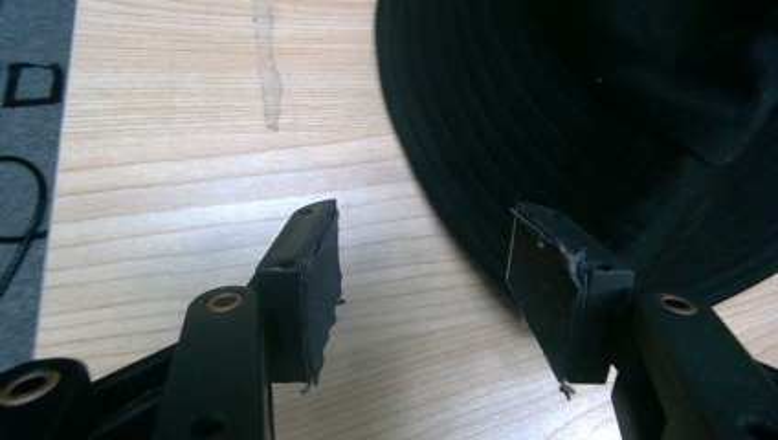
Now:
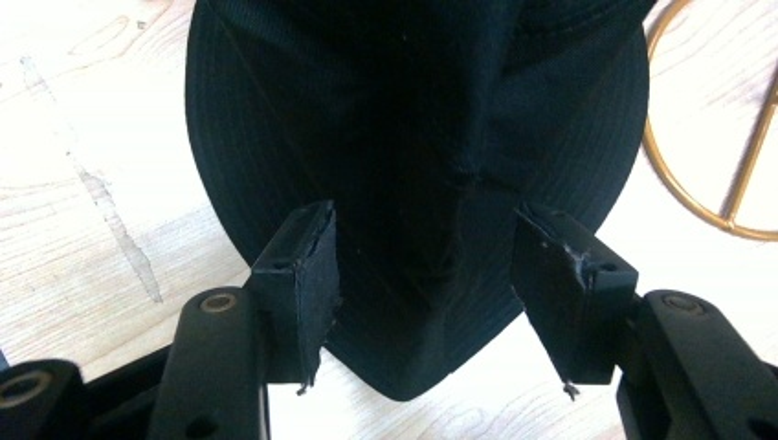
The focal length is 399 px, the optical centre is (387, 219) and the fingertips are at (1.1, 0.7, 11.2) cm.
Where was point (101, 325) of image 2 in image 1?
[194, 128]
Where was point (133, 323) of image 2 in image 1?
[230, 140]
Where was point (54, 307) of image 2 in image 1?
[152, 91]
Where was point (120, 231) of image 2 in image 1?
[266, 51]
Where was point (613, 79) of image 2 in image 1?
out of view
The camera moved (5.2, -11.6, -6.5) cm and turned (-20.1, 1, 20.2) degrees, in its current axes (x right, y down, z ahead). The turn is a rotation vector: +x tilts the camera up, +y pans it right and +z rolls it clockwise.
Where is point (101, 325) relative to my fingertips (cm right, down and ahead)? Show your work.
Match in image 1: (194, 128)
Lens distortion: small
Without the rotation = (194, 128) rotated by (20.1, -1, -20.2) degrees = (112, 52)
Shift in y = 52 - 325 = -273 px
Pixels from centre = 52 - 219 = -167 px
Depth = (focal length * move down - pixels from centre * move ahead) / shift = (399 * (-11.6) - (-167) * (-6.5)) / (-273) = (-4628.4 - 1085.5) / (-273) = -5713.9 / (-273) = 20.9 cm
Right of the camera: about -15.1 cm
Down from the camera: about 5.7 cm
From the fingertips = (right, down, depth) - fingertips = (-15.1, 5.7, 20.9) - (1.1, 0.7, 11.2) = (-16.2, 5.0, 9.7) cm
Between the fingers? no
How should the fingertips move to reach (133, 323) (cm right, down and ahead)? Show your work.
Match in image 1: (230, 140)
Lens distortion: small
Without the rotation = (230, 140) rotated by (20.1, -1, -20.2) degrees = (157, 52)
Shift in y = 52 - 323 = -271 px
Pixels from centre = 52 - 219 = -167 px
Depth = (focal length * move down - pixels from centre * move ahead) / shift = (399 * (-11.6) - (-167) * (-6.5)) / (-271) = (-4628.4 - 1085.5) / (-271) = -5713.9 / (-271) = 21.1 cm
Right of the camera: about -13.6 cm
Down from the camera: about 5.6 cm
From the fingertips = (right, down, depth) - fingertips = (-13.6, 5.6, 21.1) - (1.1, 0.7, 11.2) = (-14.7, 4.9, 9.9) cm
Between the fingers? no
